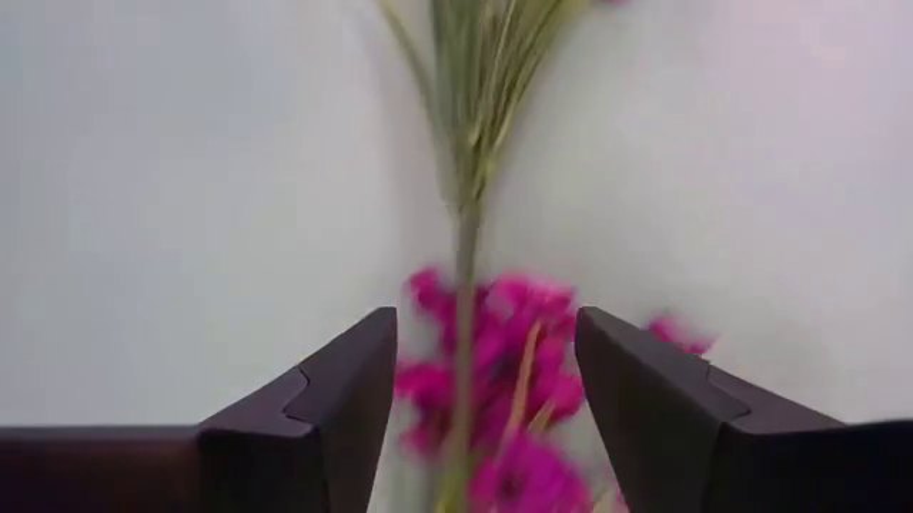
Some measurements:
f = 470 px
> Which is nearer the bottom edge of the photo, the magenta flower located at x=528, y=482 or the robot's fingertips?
the magenta flower located at x=528, y=482
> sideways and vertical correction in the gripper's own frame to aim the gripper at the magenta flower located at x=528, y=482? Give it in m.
right 0.017 meters, down 0.083 meters
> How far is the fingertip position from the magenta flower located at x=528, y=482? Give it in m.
0.091 meters
